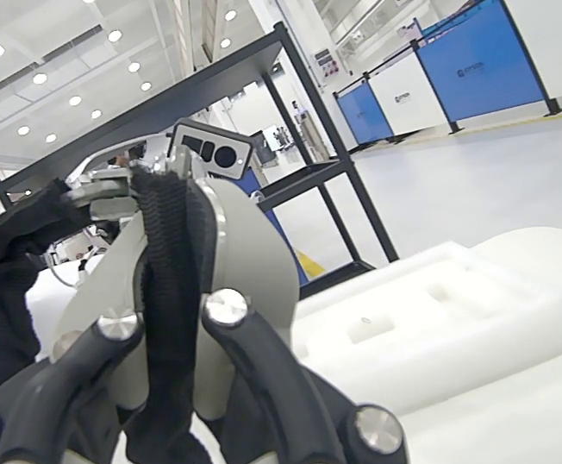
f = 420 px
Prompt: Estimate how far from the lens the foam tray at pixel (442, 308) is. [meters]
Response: Close to 0.445 meters.

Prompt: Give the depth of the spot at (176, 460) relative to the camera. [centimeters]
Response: The depth is 11.9 centimeters.

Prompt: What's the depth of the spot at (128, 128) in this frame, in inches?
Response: I'd say 36.7 inches.

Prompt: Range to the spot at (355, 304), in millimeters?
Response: Around 518 millimeters.

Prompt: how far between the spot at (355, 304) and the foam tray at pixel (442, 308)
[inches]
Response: Around 4.0 inches, point to point.

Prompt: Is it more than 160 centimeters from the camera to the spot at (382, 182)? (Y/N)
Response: Y

